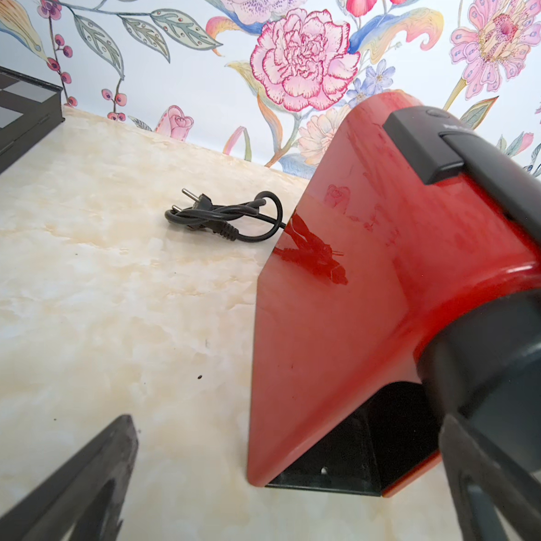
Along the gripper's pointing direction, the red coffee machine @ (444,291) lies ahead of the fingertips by 2 cm.
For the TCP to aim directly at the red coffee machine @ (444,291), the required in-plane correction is 5 cm right and 3 cm up.
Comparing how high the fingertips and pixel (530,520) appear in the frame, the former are higher.
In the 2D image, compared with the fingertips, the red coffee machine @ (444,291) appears higher.
